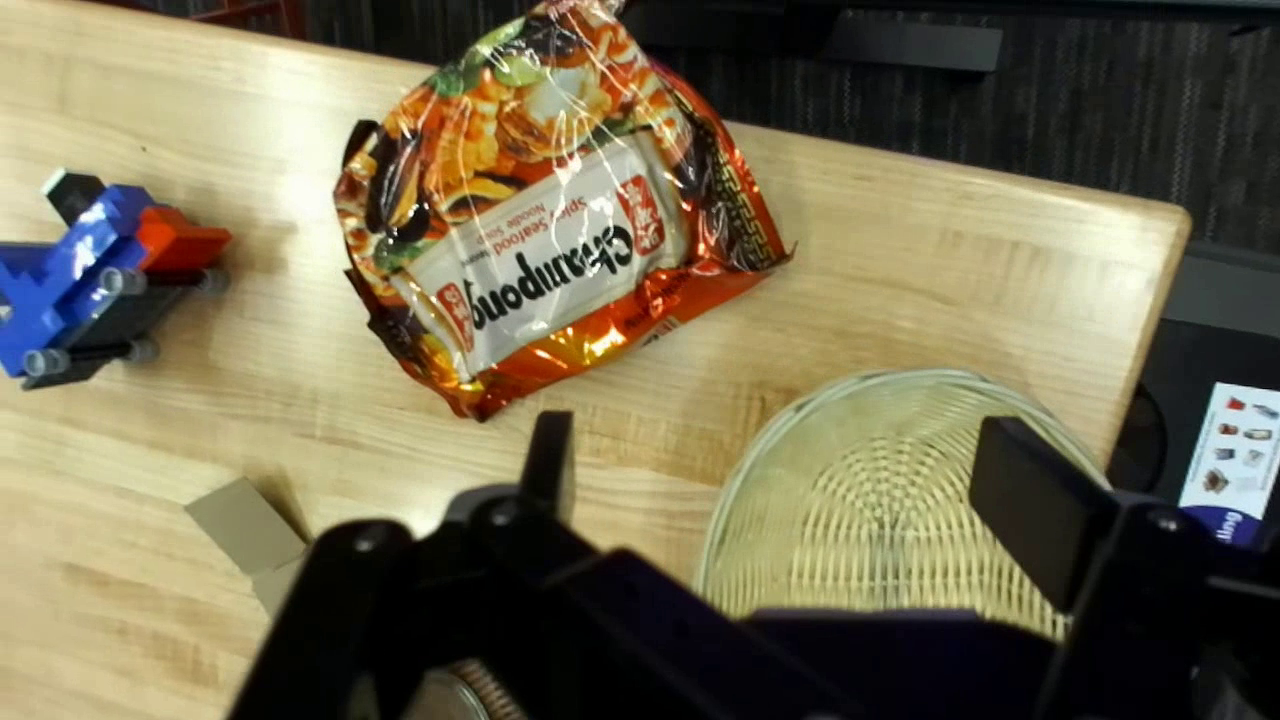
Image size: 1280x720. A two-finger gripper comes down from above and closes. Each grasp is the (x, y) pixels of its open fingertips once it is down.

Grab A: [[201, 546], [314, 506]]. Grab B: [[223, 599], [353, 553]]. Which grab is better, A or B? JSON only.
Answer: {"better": "A", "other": "slips"}

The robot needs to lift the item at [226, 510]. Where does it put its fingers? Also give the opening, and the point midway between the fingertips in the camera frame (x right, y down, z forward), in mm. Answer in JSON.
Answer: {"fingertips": [[213, 548], [300, 502]], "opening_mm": 60, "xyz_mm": [-196, 84, 374]}

